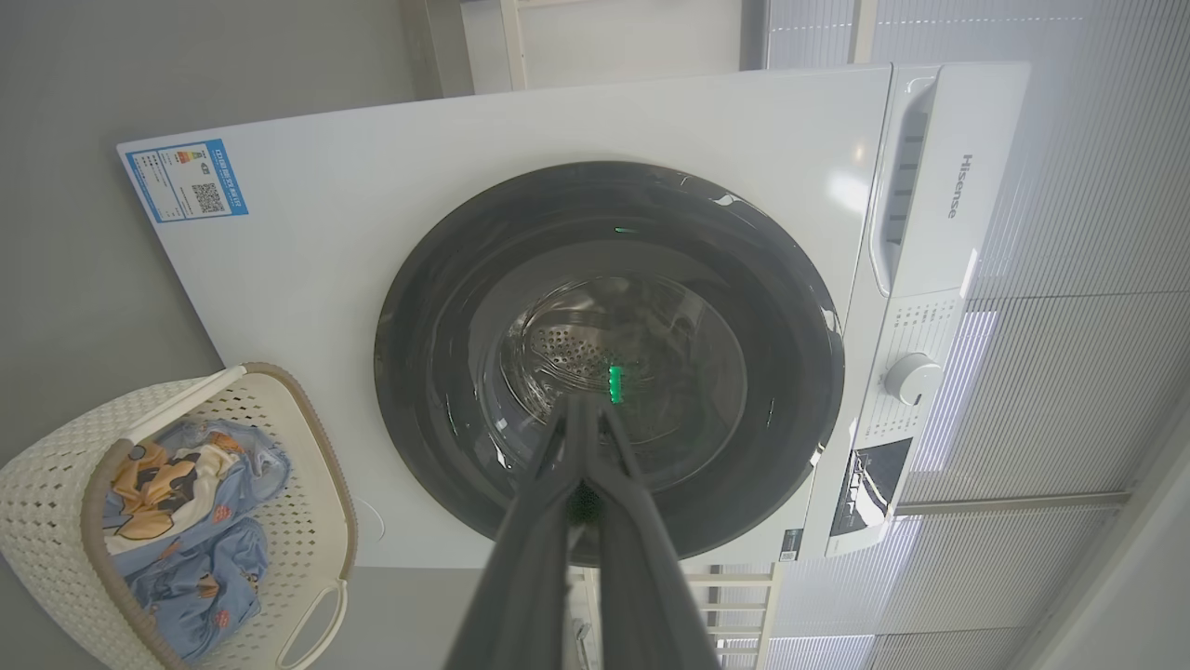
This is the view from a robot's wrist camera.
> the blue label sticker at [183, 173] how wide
6.7 centimeters
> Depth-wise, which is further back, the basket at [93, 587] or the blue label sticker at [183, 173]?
the blue label sticker
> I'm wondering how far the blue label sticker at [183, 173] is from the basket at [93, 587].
35.4 centimeters
